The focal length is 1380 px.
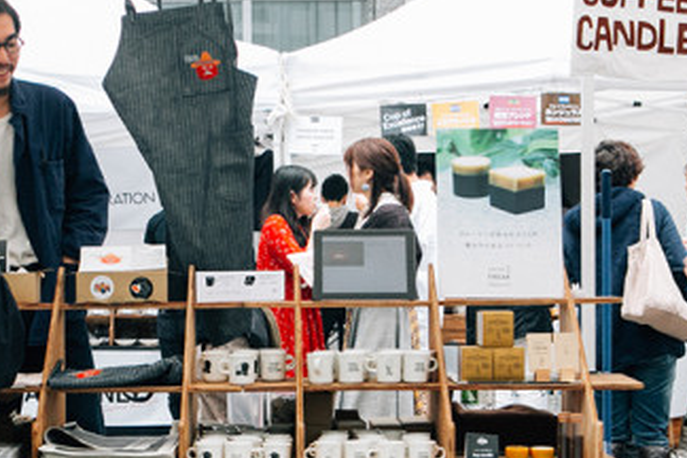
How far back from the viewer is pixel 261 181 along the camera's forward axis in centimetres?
637

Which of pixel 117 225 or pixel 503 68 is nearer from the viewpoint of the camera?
pixel 503 68

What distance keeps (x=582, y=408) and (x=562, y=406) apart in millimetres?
262

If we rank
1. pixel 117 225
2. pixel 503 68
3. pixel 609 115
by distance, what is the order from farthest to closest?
pixel 609 115 → pixel 117 225 → pixel 503 68

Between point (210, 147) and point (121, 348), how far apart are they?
284 inches

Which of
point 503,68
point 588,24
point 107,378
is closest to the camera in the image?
point 107,378

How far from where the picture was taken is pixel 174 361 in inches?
154

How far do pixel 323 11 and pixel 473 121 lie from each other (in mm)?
24059

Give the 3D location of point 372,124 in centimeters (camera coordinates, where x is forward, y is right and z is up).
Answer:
(1378, 27, 102)

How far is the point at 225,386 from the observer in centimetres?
379

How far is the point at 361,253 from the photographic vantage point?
13.1 ft

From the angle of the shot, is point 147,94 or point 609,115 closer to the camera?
point 147,94

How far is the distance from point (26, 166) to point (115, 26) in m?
4.86

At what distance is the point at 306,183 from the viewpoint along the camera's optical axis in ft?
28.3

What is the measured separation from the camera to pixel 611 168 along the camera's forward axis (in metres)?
7.41

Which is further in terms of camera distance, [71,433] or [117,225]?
[117,225]

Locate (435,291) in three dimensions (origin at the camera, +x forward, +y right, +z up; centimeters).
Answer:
(413, 27, -19)

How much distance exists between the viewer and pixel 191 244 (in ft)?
14.2

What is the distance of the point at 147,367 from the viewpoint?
3.94 m

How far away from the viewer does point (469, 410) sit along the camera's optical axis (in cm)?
412

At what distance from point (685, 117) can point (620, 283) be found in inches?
290

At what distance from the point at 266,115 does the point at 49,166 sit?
21.0 ft

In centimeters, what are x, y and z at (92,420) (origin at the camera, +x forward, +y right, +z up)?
(435, -80, -61)
